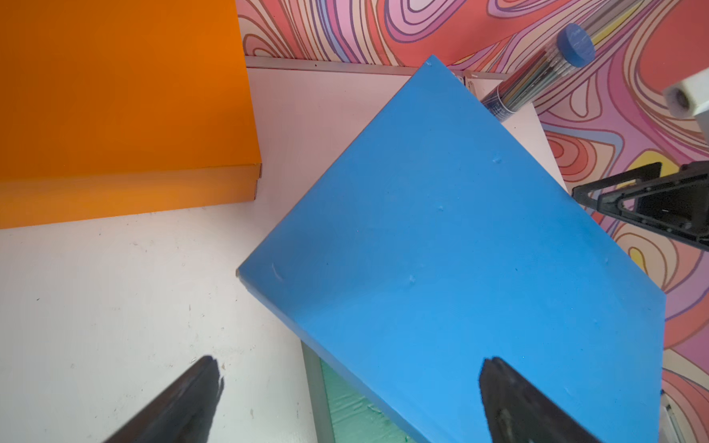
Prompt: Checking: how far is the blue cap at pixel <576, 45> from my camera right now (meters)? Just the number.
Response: 0.429

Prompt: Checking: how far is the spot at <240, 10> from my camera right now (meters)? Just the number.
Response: 0.389

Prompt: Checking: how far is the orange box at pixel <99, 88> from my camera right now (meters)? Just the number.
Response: 0.240

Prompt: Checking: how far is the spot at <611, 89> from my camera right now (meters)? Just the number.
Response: 0.618

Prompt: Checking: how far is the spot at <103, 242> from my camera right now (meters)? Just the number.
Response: 0.309

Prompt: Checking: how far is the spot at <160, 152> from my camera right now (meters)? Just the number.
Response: 0.248

